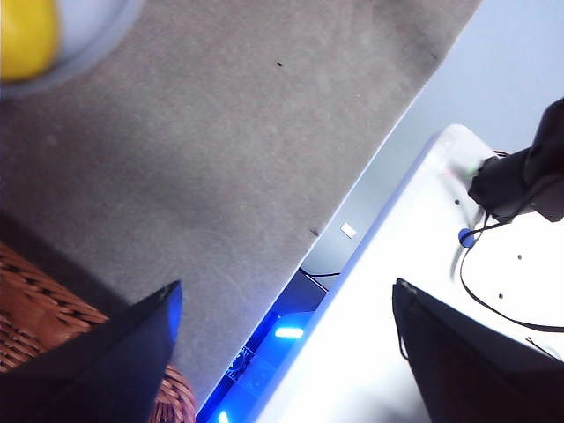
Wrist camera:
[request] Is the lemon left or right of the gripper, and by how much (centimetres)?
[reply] Something like 14.6 centimetres left.
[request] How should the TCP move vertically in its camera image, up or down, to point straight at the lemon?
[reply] Up, in its own frame.
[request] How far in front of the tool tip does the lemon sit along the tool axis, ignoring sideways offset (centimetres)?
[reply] It's 13.5 centimetres.
